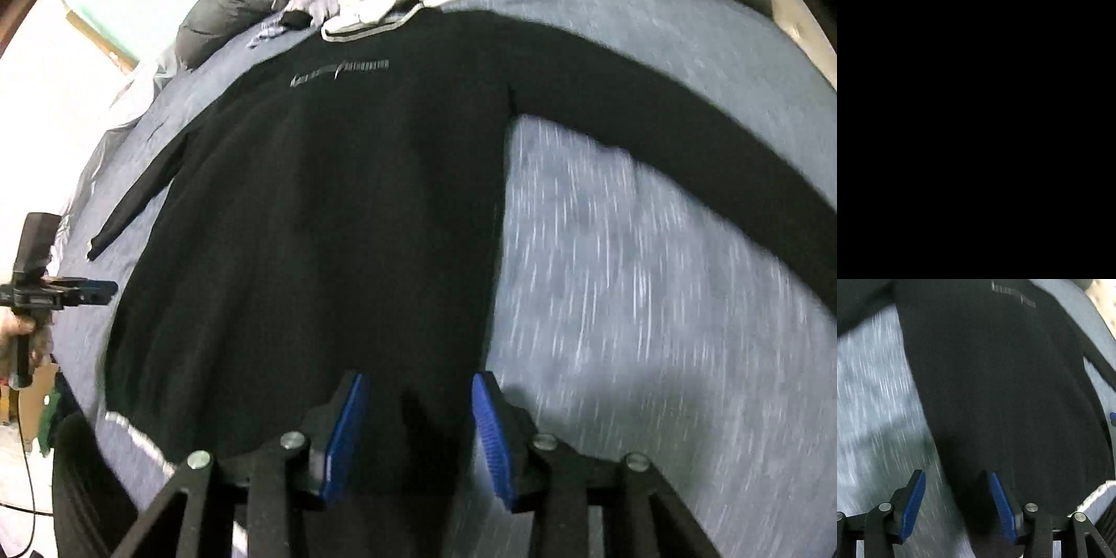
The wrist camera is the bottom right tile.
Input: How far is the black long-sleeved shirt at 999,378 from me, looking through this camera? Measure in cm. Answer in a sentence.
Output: The black long-sleeved shirt at 999,378 is at a depth of 20.0 cm.
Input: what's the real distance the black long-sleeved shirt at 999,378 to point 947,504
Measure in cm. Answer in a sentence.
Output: The Euclidean distance from the black long-sleeved shirt at 999,378 to point 947,504 measures 15.1 cm.
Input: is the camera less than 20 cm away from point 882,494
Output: yes
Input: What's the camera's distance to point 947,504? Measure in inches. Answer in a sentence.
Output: Along the camera's viewing axis, point 947,504 is 5.7 in out.
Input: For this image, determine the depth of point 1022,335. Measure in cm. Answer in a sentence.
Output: Point 1022,335 is at a depth of 24.2 cm.
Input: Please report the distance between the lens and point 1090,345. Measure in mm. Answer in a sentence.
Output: Point 1090,345 sits 415 mm from the camera.
